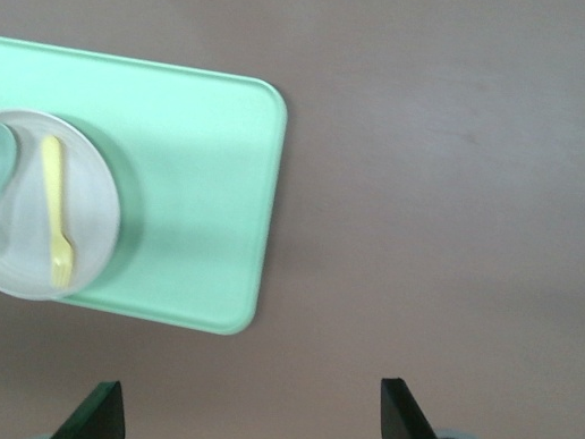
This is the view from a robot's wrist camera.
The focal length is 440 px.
Would shoving the plate located at <15, 268> rightward bring it closer to the middle of the picture? -> yes
If the photo were flipped vertically, which side would the plate located at <15, 268> be on, right or left? -> left
